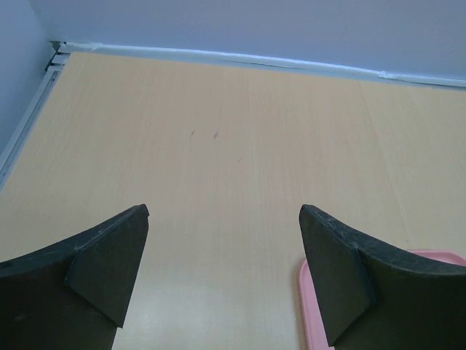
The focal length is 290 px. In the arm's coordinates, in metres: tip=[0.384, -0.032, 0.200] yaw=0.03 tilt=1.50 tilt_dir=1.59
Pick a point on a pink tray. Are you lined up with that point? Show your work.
Pink tray: at (316, 338)
Going straight down, the gripper lands at: (213, 293)
Offset right in the image: about 0.106 m
Offset up in the image: about -0.042 m
Image right, in the arm's axes = (cos(yaw), sin(yaw)) = (cos(0.03), sin(0.03)) = (1.000, 0.030)
Image up, in the arm's axes = (-sin(yaw), cos(yaw)) = (-0.030, 1.000)
Move = offset right * image right + offset up * image up = 0.106 * (1.000, 0.030) + (-0.042) * (-0.030, 1.000) = (0.107, -0.039) m
New position = tip + move = (0.384, -0.032) + (0.107, -0.039) = (0.491, -0.071) m
Length of the move = sqrt(0.107^2 + (-0.039)^2) = 0.114 m
Lined up (within 0.02 m)? 0.114 >= 0.02, so no
